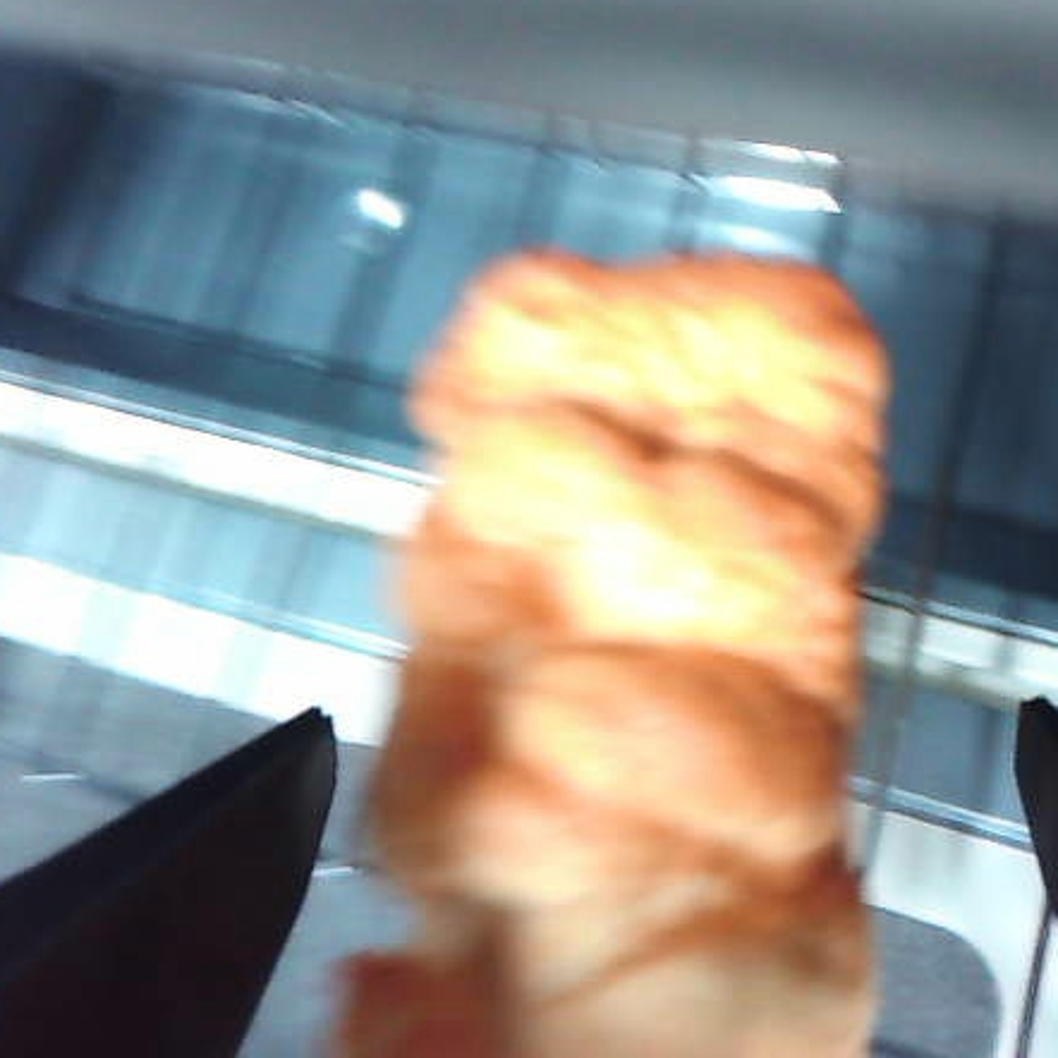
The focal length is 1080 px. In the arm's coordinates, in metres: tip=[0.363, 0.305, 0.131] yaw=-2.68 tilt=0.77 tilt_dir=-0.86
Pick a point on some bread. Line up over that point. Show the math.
Bread: pixel (611, 771)
Spot straight below the gripper: (683, 739)
Offset right in the image ≈ -0.004 m
Offset up in the image ≈ -0.006 m
Image right, in the arm's axes = (cos(yaw), sin(yaw)) = (cos(-2.68), sin(-2.68)) = (-0.895, -0.445)
Image up, in the arm's axes = (-sin(yaw), cos(yaw)) = (0.445, -0.895)
Move = offset right * image right + offset up * image up = -0.004 * (-0.895, -0.445) + (-0.006) * (0.445, -0.895) = (0.001, 0.007) m
New position = tip + move = (0.363, 0.305) + (0.001, 0.007) = (0.364, 0.312) m
Distance to move = sqrt(0.001^2 + 0.007^2) = 0.007 m
Already lined up (within 0.02 m)? 0.007 < 0.02, so yes
